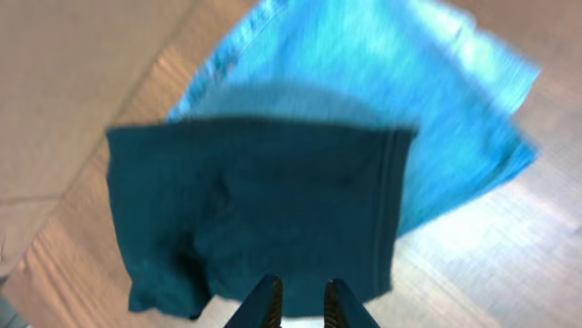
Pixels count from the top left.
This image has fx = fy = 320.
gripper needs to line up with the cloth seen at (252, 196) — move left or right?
left
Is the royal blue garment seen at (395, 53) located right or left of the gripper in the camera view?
right
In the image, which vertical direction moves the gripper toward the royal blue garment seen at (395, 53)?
up
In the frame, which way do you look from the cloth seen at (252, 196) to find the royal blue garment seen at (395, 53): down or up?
up
